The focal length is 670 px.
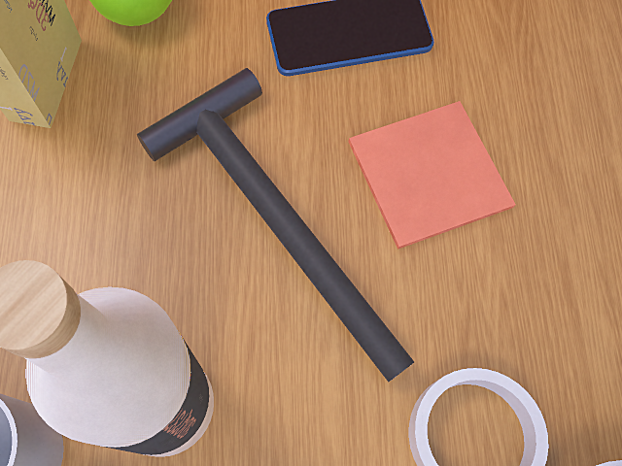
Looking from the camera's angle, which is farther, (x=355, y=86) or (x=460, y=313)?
(x=355, y=86)

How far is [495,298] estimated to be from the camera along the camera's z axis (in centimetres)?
53.8

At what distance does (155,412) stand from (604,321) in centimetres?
37.6

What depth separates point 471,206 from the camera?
1.829 feet

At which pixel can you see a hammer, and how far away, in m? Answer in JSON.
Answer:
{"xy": [275, 210], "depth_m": 0.527}

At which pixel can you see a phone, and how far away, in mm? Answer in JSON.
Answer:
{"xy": [346, 33], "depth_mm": 609}

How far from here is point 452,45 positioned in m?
0.620

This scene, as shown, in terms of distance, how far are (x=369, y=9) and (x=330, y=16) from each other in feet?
0.121

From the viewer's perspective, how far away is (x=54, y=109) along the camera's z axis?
1.871ft

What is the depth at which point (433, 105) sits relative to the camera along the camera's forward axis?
1.957 ft

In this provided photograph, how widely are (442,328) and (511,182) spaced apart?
0.142 meters

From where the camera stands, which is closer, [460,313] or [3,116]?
[460,313]

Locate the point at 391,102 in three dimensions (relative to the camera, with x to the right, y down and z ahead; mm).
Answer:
(70, -115, 596)

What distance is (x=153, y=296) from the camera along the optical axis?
524mm

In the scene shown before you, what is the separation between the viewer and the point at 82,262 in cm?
53.0

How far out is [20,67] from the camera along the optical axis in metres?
0.496

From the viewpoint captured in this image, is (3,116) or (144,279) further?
(3,116)

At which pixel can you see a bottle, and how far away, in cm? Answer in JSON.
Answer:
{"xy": [98, 360], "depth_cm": 26.3}

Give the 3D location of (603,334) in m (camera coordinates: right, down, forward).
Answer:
(0.225, 0.078, 0.533)

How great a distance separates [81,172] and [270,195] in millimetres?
166

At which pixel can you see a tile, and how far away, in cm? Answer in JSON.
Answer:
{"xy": [430, 174], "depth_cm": 56.6}
